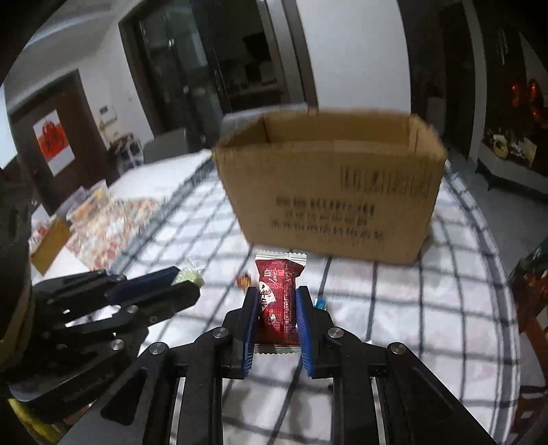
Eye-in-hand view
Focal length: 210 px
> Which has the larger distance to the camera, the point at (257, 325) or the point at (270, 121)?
point at (270, 121)
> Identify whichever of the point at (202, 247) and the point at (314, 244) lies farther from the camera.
point at (202, 247)
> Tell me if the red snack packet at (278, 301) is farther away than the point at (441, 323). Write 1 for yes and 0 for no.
0
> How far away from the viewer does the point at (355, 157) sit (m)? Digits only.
0.155
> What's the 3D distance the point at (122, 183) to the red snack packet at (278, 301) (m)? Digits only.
1.078
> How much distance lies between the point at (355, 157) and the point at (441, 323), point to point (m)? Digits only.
0.197
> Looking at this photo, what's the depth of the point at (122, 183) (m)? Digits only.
0.815
